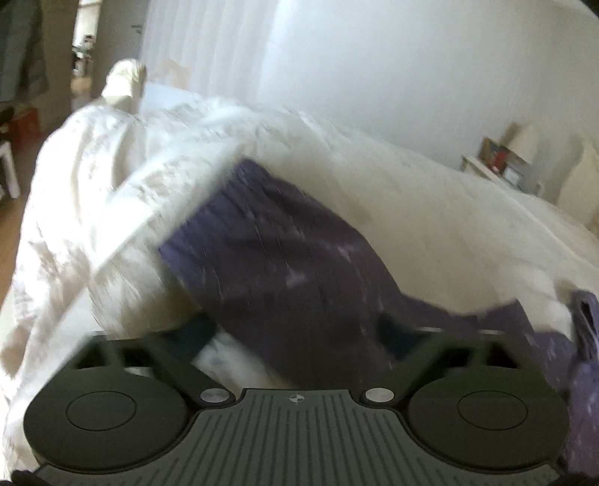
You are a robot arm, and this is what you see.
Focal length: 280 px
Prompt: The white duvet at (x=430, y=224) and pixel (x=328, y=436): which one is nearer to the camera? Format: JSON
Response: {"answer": "pixel (x=328, y=436)"}

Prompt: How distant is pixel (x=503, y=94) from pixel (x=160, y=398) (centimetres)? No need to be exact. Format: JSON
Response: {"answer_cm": 182}

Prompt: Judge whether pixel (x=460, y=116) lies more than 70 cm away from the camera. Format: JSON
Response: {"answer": true}

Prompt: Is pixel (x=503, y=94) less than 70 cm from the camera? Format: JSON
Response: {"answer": false}

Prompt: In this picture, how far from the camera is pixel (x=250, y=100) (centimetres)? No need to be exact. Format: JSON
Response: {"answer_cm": 102}

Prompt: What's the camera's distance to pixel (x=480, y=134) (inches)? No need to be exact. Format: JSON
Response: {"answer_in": 49}

